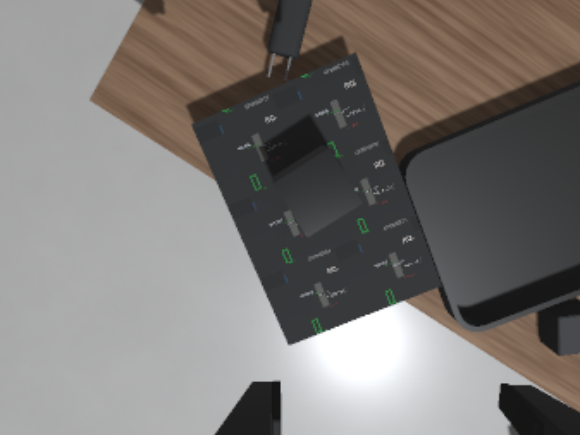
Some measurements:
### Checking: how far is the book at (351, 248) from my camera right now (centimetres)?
approx. 42.1 cm

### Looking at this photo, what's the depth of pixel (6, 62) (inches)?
approx. 16.2 in

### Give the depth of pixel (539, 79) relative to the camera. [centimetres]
approx. 43.6 cm

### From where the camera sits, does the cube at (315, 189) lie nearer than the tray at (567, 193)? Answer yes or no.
yes

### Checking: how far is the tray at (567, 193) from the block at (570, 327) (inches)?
approx. 4.2 in

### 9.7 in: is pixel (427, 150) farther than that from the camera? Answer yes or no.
yes

